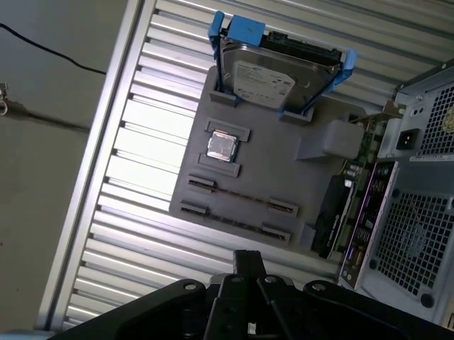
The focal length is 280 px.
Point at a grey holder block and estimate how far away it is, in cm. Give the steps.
Position in the image: (339, 139)
Endpoints: (328, 123), (329, 156)
Apparent size = sqrt((329 - 328)^2 + (156 - 123)^2) = 33 px
Physical size: about 2.8 cm
Distance = focal length * physical size / apparent size = 280 * 2.8 / 33 = 23.8 cm
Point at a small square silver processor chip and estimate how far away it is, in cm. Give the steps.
Position in the image: (221, 149)
Endpoints: (209, 142), (235, 149)
Apparent size = sqrt((235 - 209)^2 + (149 - 142)^2) = 27 px
Physical size: about 3.4 cm
Distance = focal length * physical size / apparent size = 280 * 3.4 / 27 = 35.3 cm
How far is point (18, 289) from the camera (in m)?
1.234
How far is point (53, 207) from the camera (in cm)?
120.8
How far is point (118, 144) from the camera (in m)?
0.378
